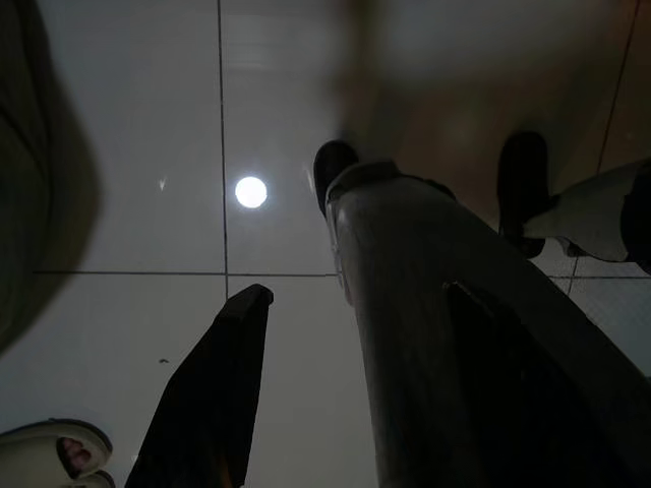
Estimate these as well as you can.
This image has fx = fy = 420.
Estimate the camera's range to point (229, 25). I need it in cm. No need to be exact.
About 51 cm.
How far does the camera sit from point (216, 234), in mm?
About 603 mm.
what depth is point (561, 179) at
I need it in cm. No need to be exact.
About 61 cm.
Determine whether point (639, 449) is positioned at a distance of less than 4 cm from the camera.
Nope.
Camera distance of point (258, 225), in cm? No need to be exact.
About 60 cm.
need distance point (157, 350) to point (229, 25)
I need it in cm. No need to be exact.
About 49 cm.
